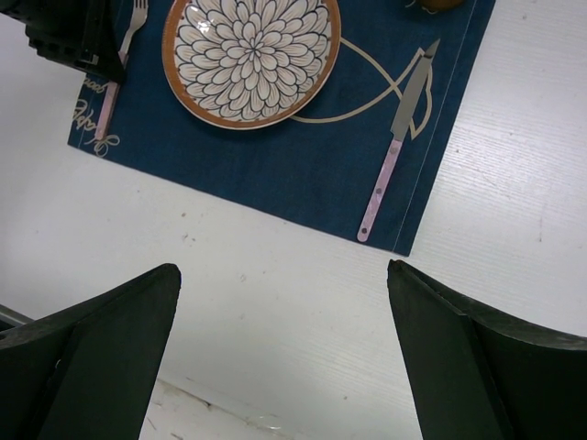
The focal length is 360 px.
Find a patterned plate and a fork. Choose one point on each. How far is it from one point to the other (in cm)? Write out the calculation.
Patterned plate: pixel (248, 61), depth: about 42.4 cm
Fork: pixel (106, 109), depth: about 46.7 cm
Difference in the image plane: about 19.4 cm
Depth difference = 46.7 - 42.4 = 4.3 cm
Total distance = sqrt(difference in the image plane^2 + depth difference^2) = sqrt(19.4^2 + 4.3^2) = 19.9 cm
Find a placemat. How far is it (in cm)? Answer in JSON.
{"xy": [306, 170], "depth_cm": 41.4}
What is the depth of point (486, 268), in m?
0.378
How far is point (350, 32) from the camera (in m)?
0.407
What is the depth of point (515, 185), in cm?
37.4
